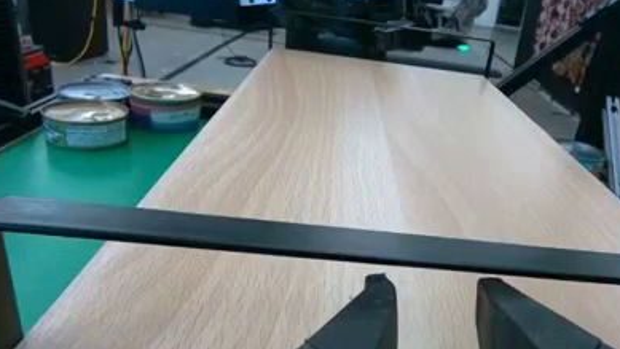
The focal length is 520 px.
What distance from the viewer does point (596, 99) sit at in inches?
27.30

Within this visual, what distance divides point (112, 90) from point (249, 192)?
557mm

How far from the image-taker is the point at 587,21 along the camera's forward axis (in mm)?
662

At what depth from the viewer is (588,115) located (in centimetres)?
70.5

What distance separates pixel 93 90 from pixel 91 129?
0.114 metres

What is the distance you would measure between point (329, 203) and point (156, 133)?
0.513 metres

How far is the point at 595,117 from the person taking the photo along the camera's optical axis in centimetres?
70.0

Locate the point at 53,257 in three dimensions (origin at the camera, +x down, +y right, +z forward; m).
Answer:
(0.065, -0.194, 0.427)

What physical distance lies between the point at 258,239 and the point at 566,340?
61 millimetres

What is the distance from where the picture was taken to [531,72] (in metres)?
0.684

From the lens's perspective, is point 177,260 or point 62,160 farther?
point 62,160

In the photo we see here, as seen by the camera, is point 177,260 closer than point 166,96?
Yes

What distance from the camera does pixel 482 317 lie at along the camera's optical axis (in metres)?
0.096

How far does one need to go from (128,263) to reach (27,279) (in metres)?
0.284

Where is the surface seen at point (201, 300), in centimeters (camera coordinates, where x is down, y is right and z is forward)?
(3.5, -2.9, 14.6)

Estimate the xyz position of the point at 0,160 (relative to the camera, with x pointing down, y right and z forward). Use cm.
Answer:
(-1.2, -30.2, 56.4)

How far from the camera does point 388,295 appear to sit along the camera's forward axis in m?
0.094

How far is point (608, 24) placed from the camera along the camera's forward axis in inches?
25.98

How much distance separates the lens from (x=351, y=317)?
0.083m

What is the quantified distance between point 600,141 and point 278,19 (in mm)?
483
